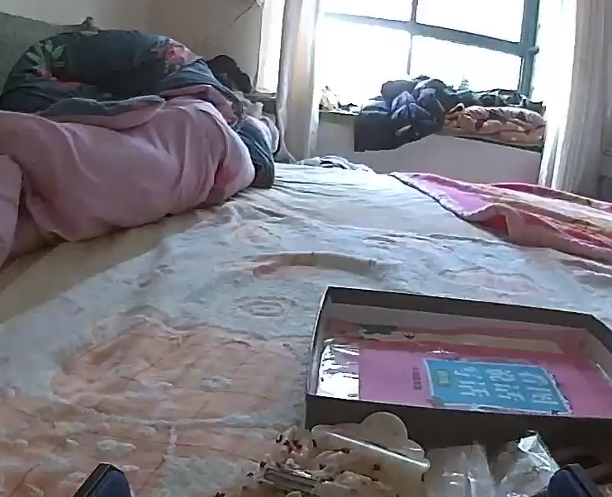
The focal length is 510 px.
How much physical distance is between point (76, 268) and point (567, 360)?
0.611 m

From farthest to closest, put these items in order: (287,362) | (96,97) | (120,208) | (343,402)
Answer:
(96,97) → (120,208) → (287,362) → (343,402)

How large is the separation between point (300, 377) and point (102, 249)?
1.475ft

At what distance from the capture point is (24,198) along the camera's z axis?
70.0 centimetres

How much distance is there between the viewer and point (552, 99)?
2.833 m

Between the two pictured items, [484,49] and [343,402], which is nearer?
[343,402]

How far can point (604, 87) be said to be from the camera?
2.661 metres

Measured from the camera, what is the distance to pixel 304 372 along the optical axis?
1.385 ft

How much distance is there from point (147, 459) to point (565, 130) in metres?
3.037

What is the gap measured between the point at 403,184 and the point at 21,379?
1452 millimetres

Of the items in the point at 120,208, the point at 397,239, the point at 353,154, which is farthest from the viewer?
the point at 353,154

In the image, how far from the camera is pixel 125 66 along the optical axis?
4.236ft

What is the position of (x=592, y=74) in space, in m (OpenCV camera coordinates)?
(1.698, -1.130, 2.630)

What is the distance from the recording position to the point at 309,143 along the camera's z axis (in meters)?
2.861

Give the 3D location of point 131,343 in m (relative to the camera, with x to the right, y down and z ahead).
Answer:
(-0.162, 0.084, 0.448)

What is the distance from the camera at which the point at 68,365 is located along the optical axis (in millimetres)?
396

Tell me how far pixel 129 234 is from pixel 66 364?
44.9 cm

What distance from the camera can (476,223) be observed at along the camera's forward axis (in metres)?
1.079

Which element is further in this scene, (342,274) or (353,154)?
(353,154)

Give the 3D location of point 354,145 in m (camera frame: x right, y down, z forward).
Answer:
(0.282, -0.616, 2.984)

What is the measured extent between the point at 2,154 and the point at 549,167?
2890 mm

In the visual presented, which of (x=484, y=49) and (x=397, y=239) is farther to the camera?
(x=484, y=49)

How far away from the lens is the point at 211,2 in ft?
9.235
